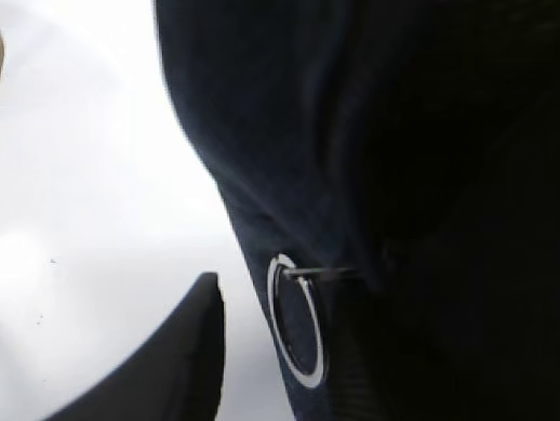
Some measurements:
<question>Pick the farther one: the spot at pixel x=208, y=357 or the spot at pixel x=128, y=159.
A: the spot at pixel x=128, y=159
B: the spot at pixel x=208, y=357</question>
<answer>A</answer>
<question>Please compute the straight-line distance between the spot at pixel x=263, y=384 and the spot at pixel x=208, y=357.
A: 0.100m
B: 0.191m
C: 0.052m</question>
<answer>A</answer>
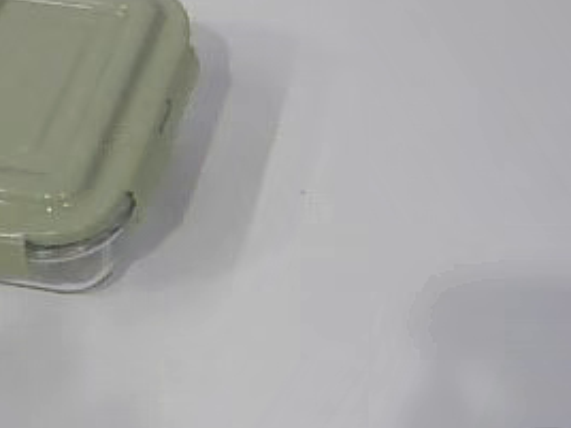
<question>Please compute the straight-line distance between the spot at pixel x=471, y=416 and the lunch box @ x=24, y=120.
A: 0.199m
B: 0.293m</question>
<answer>A</answer>
